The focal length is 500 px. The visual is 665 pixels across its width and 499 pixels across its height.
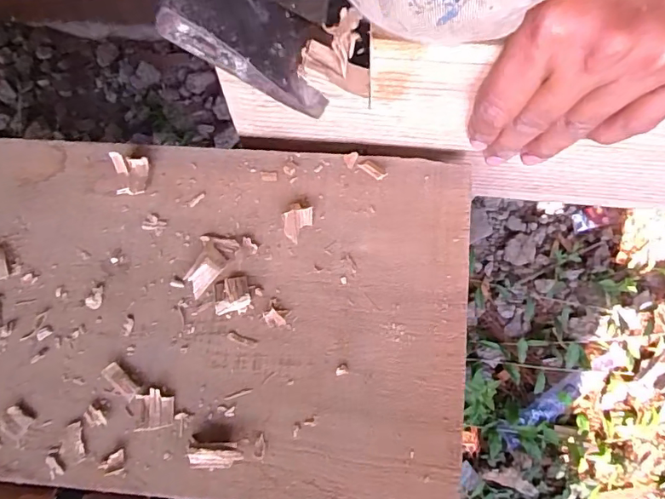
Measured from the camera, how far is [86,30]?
1.587 metres

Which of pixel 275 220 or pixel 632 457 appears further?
pixel 632 457

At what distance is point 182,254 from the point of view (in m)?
0.282

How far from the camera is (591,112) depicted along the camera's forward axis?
0.232m

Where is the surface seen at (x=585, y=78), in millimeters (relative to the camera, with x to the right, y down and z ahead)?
(108, -73, 213)

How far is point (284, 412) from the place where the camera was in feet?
0.809

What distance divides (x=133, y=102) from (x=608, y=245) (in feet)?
4.755

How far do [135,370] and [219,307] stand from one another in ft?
0.175

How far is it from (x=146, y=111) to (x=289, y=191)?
1.352m

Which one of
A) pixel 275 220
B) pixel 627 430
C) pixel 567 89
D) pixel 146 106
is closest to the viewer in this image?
pixel 567 89

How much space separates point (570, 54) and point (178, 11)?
17.4 cm

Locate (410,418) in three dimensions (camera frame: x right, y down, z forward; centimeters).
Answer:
(3.8, 8.2, 24.2)

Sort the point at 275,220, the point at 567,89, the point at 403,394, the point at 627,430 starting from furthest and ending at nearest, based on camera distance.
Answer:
the point at 627,430 → the point at 275,220 → the point at 403,394 → the point at 567,89

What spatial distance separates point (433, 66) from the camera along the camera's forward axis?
244 millimetres

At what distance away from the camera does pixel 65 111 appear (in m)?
1.514

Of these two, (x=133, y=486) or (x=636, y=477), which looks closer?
(x=133, y=486)

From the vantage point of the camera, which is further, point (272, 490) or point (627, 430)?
point (627, 430)

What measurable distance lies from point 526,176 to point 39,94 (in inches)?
63.92

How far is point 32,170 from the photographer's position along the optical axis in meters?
0.306

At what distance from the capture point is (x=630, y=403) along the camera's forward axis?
1232 millimetres

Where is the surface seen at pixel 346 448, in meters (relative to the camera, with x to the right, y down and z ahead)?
(0.007, 0.095, 0.238)

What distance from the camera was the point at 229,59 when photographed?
0.816ft

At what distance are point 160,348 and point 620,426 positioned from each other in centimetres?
132.1
